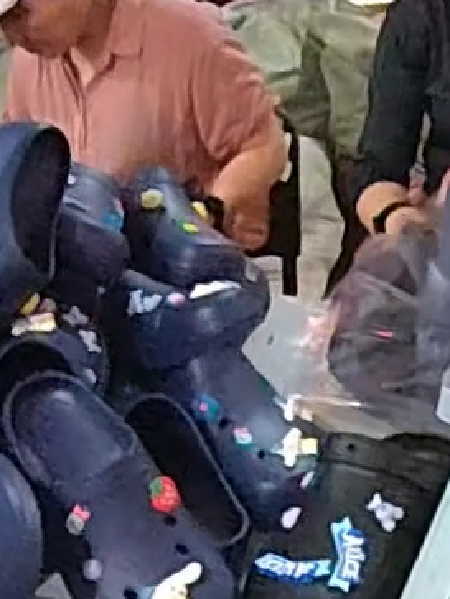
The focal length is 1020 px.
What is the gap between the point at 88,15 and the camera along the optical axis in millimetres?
1712

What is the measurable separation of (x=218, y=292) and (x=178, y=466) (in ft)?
0.698

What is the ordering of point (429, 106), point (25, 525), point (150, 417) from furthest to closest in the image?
point (429, 106) → point (150, 417) → point (25, 525)

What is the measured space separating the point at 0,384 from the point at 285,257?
1.222 meters

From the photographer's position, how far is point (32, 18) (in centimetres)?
166.3

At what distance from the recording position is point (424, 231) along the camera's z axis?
1.244 m

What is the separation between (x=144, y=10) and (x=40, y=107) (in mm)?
245

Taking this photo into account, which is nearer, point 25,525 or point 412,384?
point 25,525

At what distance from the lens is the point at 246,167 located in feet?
5.835

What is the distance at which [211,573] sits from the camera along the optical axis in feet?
2.422

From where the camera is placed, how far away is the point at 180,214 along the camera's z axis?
1178 millimetres

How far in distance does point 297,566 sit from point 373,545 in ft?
0.190

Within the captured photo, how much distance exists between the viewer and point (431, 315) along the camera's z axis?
1.044 meters

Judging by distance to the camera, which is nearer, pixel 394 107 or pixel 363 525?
pixel 363 525

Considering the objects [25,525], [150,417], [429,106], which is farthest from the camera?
[429,106]

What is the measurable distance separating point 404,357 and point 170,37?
2.880 feet

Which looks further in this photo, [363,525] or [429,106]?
[429,106]

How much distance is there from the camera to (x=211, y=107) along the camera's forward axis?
1746 mm

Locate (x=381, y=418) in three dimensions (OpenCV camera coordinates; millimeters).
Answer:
(156, 121, 1036)

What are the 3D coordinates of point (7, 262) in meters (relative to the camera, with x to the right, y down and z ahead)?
(-0.196, -0.033, 0.911)

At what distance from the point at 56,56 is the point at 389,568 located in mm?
1224

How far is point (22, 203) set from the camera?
3.072ft

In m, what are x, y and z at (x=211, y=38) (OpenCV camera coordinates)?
(-0.024, -0.422, 1.696)
